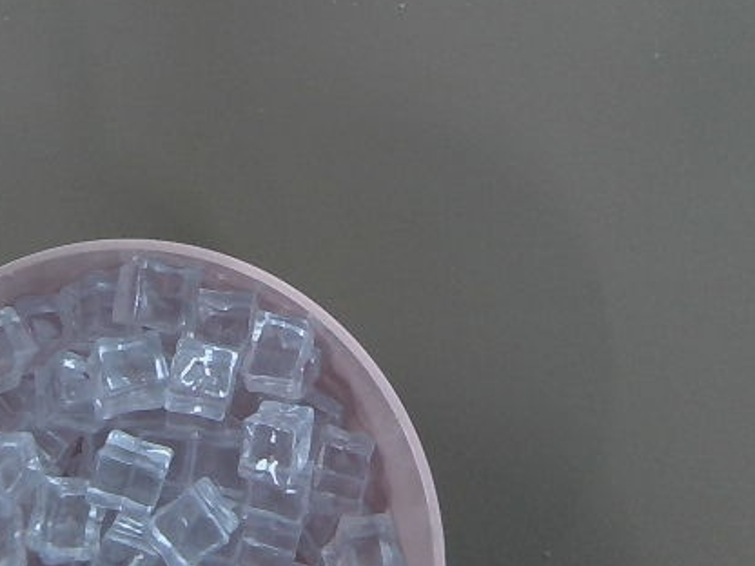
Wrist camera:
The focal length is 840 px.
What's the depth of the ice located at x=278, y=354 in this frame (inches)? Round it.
Maybe 12 inches.
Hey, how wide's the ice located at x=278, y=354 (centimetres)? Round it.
About 2 centimetres.
